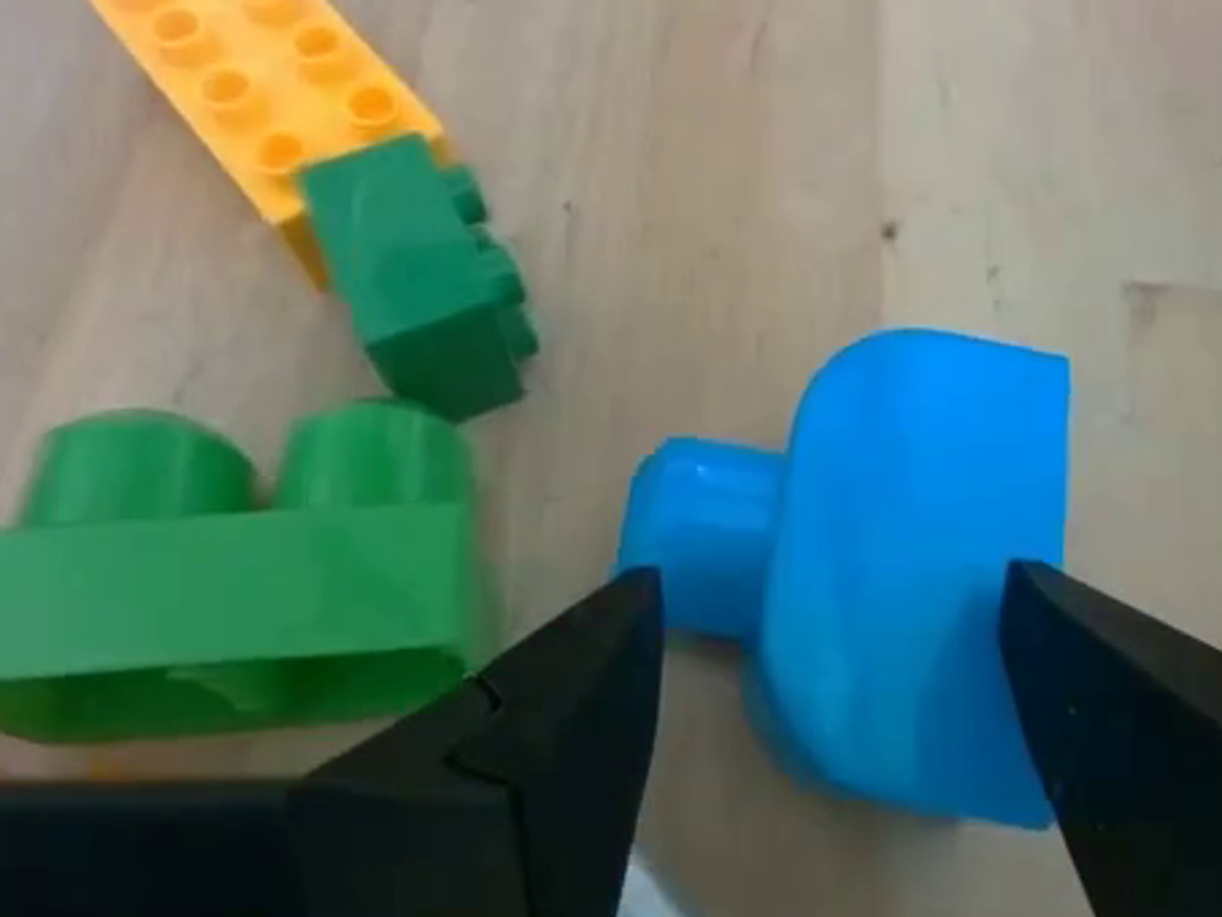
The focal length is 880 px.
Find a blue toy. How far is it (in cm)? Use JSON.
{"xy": [915, 593], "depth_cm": 9.9}
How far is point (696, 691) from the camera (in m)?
0.121
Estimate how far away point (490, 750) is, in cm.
6.1
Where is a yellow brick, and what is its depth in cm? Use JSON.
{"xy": [255, 68], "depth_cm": 12.5}
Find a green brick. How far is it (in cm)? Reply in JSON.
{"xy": [174, 566], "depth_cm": 9.1}
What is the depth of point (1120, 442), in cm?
13.9
